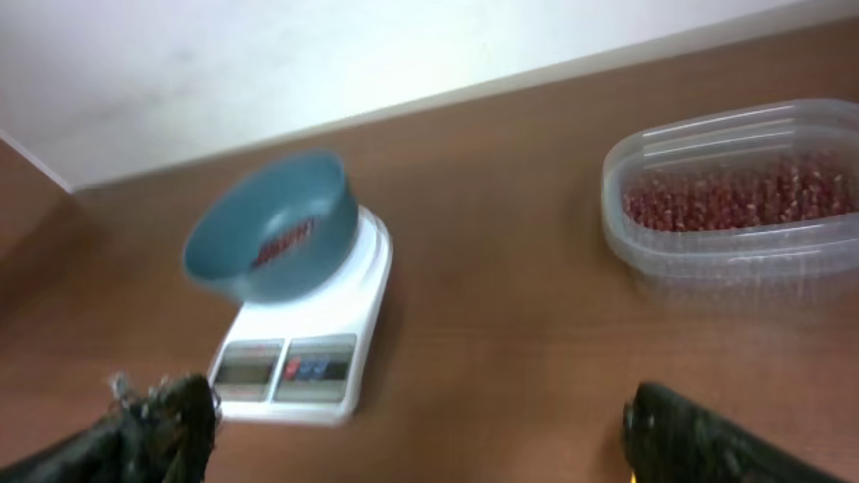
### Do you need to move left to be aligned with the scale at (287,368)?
Yes.

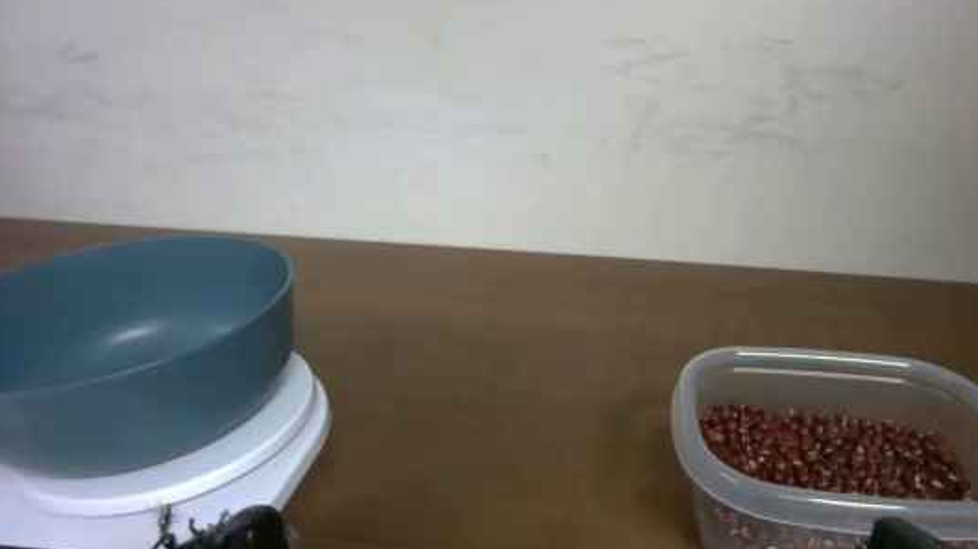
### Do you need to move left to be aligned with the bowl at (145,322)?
Yes.

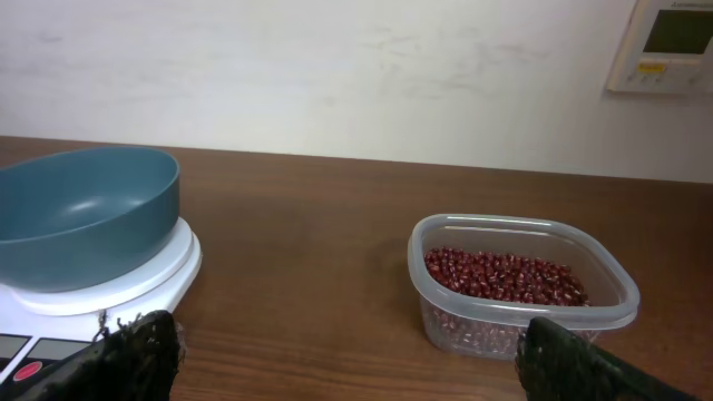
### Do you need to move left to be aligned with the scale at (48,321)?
Yes.

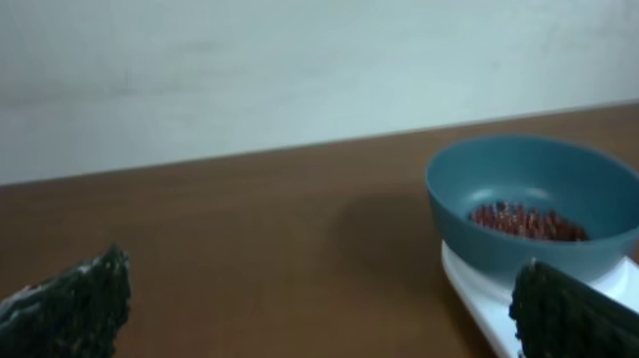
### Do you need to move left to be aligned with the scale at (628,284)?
No.

